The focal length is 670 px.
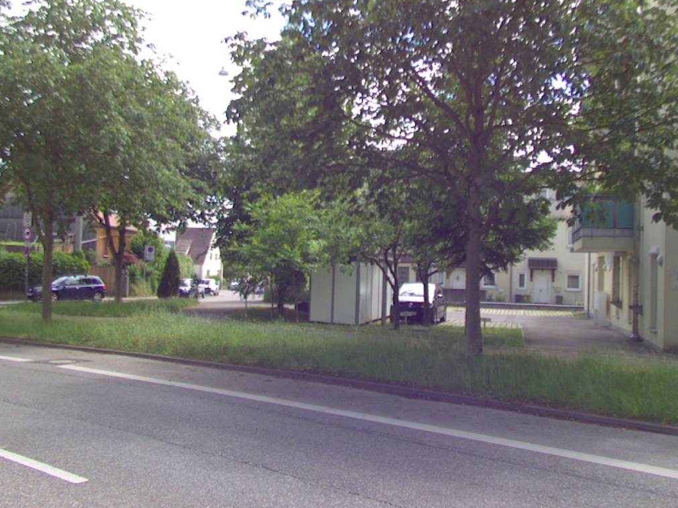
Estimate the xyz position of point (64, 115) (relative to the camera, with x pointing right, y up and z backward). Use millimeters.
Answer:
(-5754, 2822, -14067)

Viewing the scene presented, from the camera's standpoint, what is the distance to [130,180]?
16463 millimetres

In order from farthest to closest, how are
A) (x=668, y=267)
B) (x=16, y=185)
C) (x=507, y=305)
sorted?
(x=507, y=305)
(x=16, y=185)
(x=668, y=267)

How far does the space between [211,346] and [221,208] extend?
12.8 metres

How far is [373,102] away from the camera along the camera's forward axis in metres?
10.9

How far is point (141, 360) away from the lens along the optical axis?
1233cm

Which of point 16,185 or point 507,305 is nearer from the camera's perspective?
point 16,185

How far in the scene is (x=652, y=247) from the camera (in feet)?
58.1

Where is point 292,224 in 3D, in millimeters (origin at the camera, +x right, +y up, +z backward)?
(-1529, 926, -21761)

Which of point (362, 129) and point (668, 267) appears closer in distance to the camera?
point (362, 129)

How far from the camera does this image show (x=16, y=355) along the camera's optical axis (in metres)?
12.6

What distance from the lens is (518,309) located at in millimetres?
37381

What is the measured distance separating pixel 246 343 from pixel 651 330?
1060cm

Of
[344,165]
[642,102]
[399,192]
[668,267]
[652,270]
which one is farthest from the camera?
[652,270]

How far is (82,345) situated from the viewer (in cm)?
1372

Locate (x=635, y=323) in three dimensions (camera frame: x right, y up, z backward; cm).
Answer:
(825, -189, -1886)

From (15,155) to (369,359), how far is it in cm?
1124

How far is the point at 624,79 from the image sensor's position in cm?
799

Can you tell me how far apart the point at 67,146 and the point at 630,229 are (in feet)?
50.1

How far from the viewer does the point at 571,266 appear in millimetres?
44074

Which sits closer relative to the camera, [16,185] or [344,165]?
[344,165]

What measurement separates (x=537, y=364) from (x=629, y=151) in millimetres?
3340

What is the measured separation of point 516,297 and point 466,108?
34.6 metres
